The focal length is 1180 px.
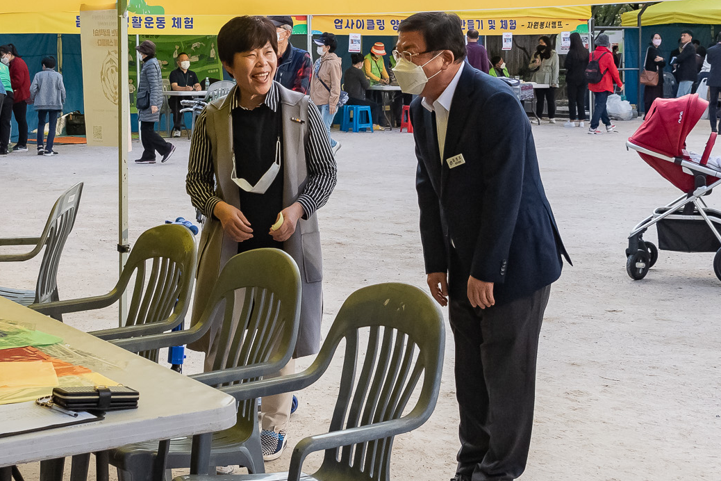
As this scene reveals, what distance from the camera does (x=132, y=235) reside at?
1041 cm

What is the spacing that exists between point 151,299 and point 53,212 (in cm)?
112

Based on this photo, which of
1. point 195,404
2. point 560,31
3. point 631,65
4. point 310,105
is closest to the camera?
point 195,404

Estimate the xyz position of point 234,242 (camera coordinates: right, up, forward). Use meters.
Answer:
(-0.53, -0.01, 4.93)

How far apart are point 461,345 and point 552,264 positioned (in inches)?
17.5

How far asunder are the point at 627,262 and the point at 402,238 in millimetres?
2174

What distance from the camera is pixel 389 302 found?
3482 millimetres

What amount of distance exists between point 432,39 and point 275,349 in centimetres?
118

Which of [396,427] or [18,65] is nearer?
[396,427]

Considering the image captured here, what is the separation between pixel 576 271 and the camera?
357 inches

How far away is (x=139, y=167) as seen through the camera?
1684 centimetres

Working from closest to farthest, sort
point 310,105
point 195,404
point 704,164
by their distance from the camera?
1. point 195,404
2. point 310,105
3. point 704,164

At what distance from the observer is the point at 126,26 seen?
19.0 ft

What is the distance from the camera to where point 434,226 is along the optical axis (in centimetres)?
438

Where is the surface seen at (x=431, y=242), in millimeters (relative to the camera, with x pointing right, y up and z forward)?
(260, -4, 4386)

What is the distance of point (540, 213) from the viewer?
414cm

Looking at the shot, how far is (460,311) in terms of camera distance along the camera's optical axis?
4273mm

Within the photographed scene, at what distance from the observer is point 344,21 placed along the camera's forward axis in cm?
2314

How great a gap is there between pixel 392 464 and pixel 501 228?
1384 mm

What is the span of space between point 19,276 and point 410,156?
9617 mm

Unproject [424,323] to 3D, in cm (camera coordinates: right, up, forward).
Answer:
(17, -23, 330)
